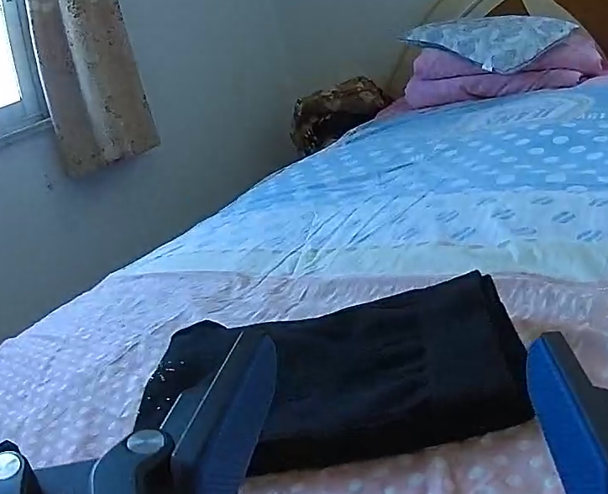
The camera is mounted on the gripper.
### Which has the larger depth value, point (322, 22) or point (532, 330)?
point (322, 22)

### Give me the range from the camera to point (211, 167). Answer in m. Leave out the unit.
1.96

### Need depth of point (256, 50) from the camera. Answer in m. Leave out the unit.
2.15

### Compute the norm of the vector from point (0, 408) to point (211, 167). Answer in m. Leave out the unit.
1.53

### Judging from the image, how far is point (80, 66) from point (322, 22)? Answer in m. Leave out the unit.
1.16

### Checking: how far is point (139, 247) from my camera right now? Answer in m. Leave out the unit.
1.73

